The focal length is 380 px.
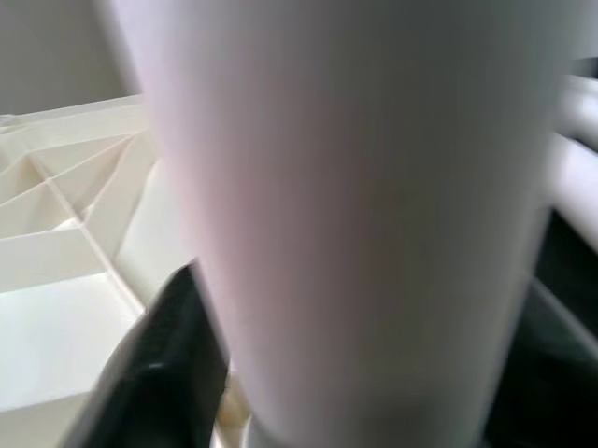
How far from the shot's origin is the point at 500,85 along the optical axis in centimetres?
4.8

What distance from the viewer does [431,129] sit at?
44 mm

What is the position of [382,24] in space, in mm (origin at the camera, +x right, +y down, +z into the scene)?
(8, -19, 38)

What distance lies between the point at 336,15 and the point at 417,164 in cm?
1.9

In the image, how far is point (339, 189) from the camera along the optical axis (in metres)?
0.05

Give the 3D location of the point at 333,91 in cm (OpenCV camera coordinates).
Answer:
(0.4, -1.4, 4.1)

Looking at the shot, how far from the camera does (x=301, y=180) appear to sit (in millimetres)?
46

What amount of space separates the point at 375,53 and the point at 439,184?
0.02 m

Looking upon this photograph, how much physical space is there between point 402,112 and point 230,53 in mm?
20

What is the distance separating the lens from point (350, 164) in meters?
0.04

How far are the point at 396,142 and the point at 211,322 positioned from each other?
0.04 m

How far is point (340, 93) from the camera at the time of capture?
1.61 inches

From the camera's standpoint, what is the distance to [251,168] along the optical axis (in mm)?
47

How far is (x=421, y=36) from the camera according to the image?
0.04 meters

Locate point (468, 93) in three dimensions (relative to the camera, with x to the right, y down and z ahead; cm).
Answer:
(2.0, -1.5, 4.4)

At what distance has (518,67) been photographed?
50 mm
